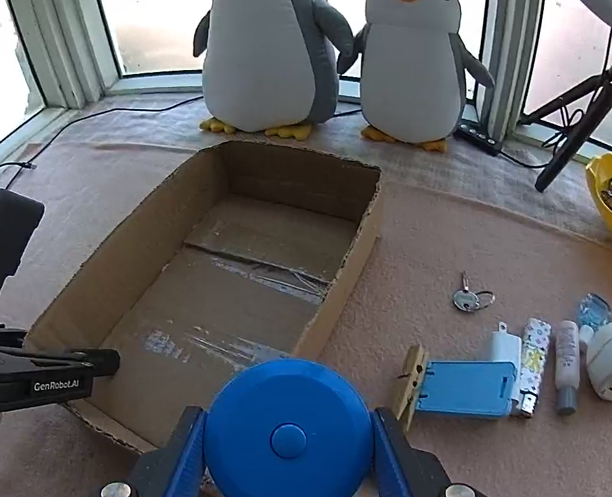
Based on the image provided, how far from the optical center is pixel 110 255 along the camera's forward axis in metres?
0.283

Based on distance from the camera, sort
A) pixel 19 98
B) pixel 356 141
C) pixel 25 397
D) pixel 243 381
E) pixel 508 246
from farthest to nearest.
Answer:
1. pixel 19 98
2. pixel 356 141
3. pixel 508 246
4. pixel 25 397
5. pixel 243 381

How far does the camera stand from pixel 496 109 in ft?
1.489

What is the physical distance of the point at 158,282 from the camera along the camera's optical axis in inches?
12.72

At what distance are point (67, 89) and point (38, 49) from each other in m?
0.108

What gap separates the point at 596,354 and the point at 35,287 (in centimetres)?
49.5

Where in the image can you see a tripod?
(603, 96)

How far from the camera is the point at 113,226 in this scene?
1.284 ft

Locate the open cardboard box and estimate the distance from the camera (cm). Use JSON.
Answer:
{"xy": [337, 285], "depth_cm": 25.5}

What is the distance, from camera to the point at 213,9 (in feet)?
1.397

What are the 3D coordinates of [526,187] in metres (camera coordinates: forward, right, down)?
(0.412, 0.253, -0.078)

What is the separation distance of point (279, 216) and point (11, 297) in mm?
288

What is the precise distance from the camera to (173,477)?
2.92 inches

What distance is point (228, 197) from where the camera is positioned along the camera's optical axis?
15.56 inches

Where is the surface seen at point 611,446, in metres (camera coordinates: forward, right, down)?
(0.202, 0.227, 0.131)

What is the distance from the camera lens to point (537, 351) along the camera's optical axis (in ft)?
0.830

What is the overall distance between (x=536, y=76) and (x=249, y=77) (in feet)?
1.226

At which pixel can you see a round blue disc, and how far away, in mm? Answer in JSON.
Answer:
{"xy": [288, 439], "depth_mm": 101}

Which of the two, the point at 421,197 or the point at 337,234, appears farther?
the point at 421,197

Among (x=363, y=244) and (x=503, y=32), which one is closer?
(x=363, y=244)
